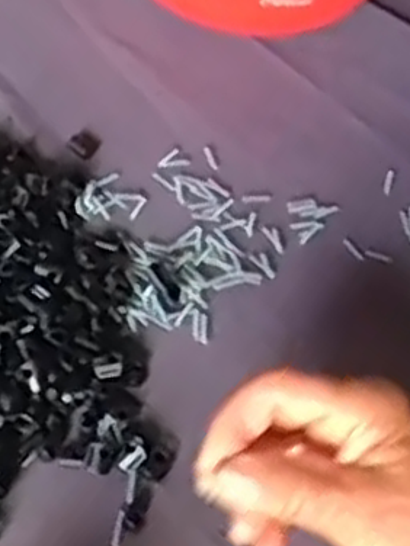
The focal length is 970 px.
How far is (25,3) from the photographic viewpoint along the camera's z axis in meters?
0.65

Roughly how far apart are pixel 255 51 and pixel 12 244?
0.778 feet

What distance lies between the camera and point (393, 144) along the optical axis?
603mm

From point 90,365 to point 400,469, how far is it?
0.17 metres

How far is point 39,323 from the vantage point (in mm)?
482

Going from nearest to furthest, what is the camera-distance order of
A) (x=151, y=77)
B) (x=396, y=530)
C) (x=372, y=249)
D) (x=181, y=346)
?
(x=396, y=530), (x=181, y=346), (x=372, y=249), (x=151, y=77)

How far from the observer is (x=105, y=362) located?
48.0 cm

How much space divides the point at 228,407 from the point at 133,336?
13.1 centimetres

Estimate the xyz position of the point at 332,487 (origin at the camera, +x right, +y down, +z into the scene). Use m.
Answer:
(0.046, 0.077, 0.365)

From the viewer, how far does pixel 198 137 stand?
592mm

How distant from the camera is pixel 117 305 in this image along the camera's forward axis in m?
0.50

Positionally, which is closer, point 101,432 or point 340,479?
point 340,479

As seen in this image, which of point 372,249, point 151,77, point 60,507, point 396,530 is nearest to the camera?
point 396,530

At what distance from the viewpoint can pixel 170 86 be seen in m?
0.62

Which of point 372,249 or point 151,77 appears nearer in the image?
point 372,249

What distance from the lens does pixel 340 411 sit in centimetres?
37.7

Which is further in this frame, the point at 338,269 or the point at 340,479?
the point at 338,269

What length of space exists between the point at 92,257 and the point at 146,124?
11.6 centimetres

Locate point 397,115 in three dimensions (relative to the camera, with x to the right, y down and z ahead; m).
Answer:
(0.123, -0.101, 0.619)

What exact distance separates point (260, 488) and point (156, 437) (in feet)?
0.37

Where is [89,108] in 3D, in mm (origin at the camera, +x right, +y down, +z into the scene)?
(-72, -103, 599)

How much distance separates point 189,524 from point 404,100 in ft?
1.04

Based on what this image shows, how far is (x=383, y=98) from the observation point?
0.63 m
